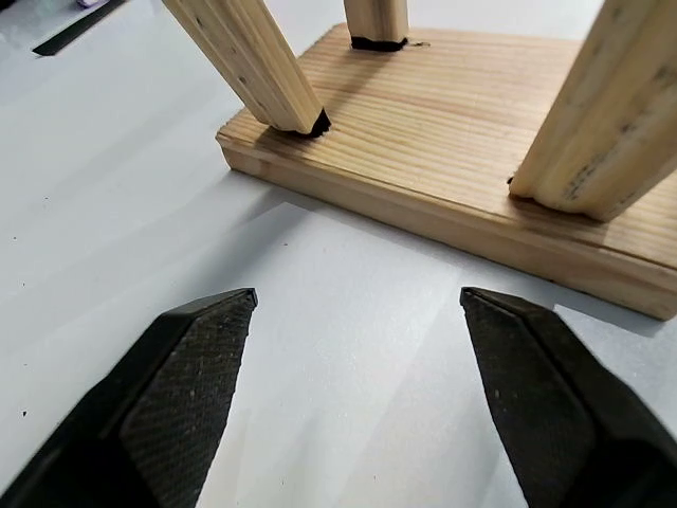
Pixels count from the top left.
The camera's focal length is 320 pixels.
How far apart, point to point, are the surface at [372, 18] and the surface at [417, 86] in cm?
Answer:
5.8 cm
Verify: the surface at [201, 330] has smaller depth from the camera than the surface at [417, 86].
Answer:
yes
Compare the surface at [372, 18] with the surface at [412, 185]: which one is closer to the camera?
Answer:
the surface at [412, 185]
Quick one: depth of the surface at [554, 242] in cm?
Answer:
12.5 cm
